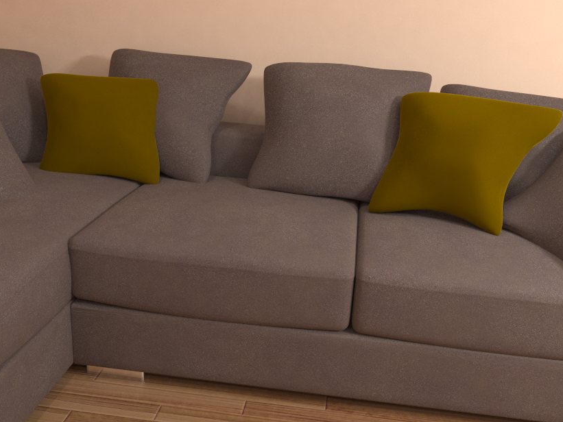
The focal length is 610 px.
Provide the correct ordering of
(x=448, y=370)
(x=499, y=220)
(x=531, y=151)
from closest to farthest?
(x=448, y=370)
(x=499, y=220)
(x=531, y=151)

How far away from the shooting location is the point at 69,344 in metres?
2.22

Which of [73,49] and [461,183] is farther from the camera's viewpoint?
[73,49]

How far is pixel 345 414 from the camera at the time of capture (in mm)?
2151

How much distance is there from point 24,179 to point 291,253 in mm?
1161

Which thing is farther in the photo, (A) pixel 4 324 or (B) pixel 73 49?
(B) pixel 73 49

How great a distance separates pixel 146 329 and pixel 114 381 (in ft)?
0.87

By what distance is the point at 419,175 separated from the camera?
7.91ft

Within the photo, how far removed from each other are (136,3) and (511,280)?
2.39m

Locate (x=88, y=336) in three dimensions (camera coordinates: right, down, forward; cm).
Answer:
(-70, 45, 222)

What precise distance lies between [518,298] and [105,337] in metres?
1.43

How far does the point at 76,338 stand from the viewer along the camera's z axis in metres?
2.23

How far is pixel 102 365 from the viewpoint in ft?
7.39

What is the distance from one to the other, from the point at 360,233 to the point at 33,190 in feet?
4.31

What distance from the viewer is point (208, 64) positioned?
9.65 feet

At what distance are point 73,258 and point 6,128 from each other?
3.36 feet

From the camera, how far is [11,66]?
2929 millimetres

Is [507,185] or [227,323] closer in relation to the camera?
[227,323]

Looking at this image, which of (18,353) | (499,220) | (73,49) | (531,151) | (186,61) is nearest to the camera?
(18,353)

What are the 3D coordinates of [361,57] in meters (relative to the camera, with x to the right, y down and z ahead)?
(0.42, -0.81, 3.18)

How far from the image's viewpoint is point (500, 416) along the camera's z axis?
2.10 m

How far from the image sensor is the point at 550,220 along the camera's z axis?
2.18 m

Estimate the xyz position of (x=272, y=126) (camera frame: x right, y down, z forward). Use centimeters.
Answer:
(-4, -39, 276)
